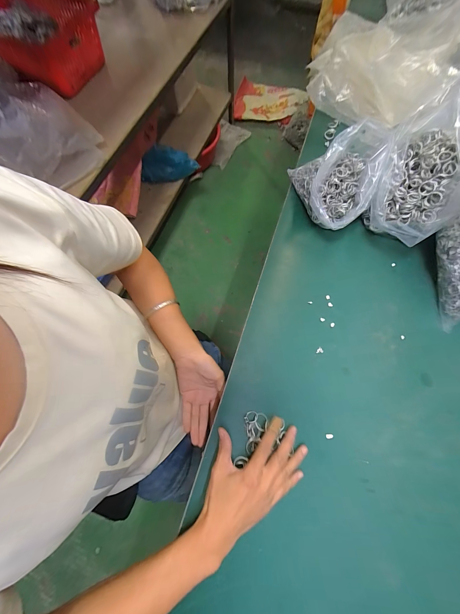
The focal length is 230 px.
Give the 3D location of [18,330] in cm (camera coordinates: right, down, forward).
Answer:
(-15.6, 1.7, 16.8)

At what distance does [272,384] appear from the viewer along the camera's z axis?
0.374 m

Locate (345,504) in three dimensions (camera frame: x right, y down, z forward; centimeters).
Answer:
(16.1, 27.4, 31.5)

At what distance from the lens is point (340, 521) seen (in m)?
0.308

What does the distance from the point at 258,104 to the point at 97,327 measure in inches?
73.51

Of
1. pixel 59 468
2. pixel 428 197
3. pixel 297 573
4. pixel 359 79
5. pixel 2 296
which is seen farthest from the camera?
pixel 359 79

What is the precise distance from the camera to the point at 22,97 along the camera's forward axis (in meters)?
0.698

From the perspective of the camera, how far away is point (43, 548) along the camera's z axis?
0.178 m

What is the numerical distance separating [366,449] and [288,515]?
0.146 m

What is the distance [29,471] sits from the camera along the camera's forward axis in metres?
0.170

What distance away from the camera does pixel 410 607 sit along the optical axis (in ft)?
0.933

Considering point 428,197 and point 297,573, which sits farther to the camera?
point 428,197

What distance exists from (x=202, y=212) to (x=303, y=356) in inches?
45.67

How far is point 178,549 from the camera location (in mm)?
262

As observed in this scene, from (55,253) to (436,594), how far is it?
0.586 m

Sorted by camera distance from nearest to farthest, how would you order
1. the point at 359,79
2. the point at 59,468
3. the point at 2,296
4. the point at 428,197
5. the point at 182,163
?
the point at 2,296
the point at 59,468
the point at 428,197
the point at 359,79
the point at 182,163

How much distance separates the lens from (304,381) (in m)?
0.375

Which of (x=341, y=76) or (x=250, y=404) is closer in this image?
(x=250, y=404)

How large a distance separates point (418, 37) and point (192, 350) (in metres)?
1.002

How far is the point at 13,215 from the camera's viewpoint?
16.8cm

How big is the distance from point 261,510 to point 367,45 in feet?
3.311

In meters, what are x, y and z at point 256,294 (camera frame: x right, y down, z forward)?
(0.049, -0.022, 0.413)

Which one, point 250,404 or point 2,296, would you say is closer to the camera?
point 2,296
